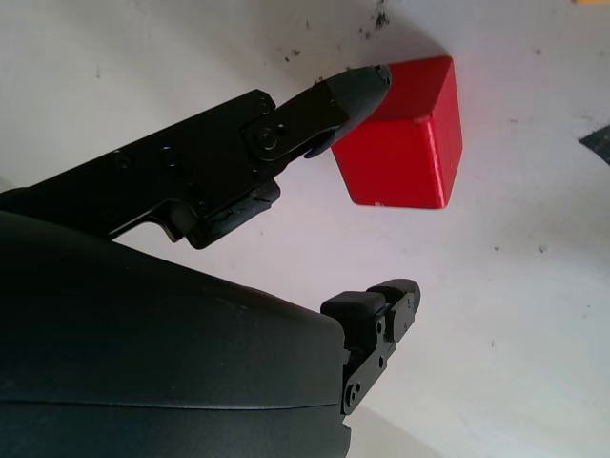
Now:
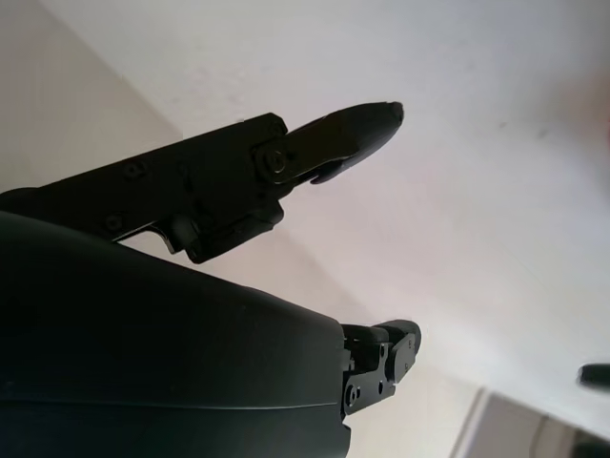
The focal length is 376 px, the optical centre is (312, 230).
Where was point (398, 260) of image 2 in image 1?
[443, 395]
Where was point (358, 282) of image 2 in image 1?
[407, 422]
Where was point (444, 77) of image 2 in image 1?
[426, 217]
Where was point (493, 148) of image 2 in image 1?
[500, 272]
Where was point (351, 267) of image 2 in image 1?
[394, 407]
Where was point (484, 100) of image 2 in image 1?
[473, 231]
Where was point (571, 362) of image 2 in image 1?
out of view
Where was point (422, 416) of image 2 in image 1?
out of view
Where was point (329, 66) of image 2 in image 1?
[314, 225]
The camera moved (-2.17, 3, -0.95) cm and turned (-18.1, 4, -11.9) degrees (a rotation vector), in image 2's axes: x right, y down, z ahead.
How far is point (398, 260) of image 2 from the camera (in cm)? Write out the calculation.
In image 1: (443, 395)
Lens distortion: small
With the camera's turn undone = (443, 395) rotated by (18.1, -4, 11.9) degrees = (383, 284)
Shift in y = 284 − 260 = 24 px
Pixels from centre = 284 − 230 = 54 px
Depth = (focal length × move down − pixels from centre × move ahead) / shift = (376 × 3 − 54 × (-0.95)) / 24 = (1128 − (-51.3)) / 24 = 1179.3 / 24 = 49.1 cm
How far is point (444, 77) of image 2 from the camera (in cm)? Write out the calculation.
In image 1: (426, 217)
Lens distortion: small
With the camera's turn undone = (426, 217) rotated by (18.1, -4, 11.9) degrees = (416, 118)
Shift in y = 118 − 77 = 41 px
Pixels from centre = 118 − 230 = -112 px
Depth = (focal length × move down − pixels from centre × move ahead) / shift = (376 × 3 − (-112) × (-0.95)) / 41 = (1128 − 106.4) / 41 = 1021.6 / 41 = 24.9 cm
